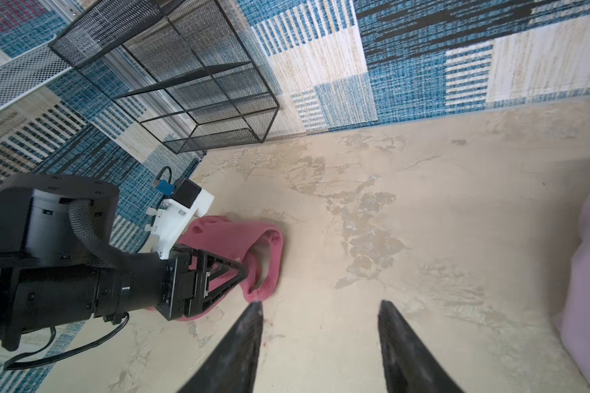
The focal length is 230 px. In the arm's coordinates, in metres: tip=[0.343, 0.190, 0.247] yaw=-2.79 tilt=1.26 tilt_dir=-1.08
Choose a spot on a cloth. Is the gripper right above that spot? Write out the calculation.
Cloth: pixel (219, 236)
Where the gripper would land: (398, 382)
Error right in the picture ≈ -0.272 m
Error up in the picture ≈ 0.207 m
Picture right, in the arm's axes = (cos(yaw), sin(yaw)) = (cos(-2.79), sin(-2.79)) = (-0.939, -0.344)
Picture up, in the arm's axes = (-sin(yaw), cos(yaw)) = (0.344, -0.939)
Move = error right × picture right + error up × picture up = -0.272 × (-0.939, -0.344) + 0.207 × (0.344, -0.939) = (0.327, -0.101) m
New position = tip + move = (0.343, 0.190) + (0.327, -0.101) = (0.670, 0.089) m
Length of the move = √(0.327² + (-0.101)²) = 0.342 m
Lined up (within 0.02 m)? 0.342 ≥ 0.02, so no
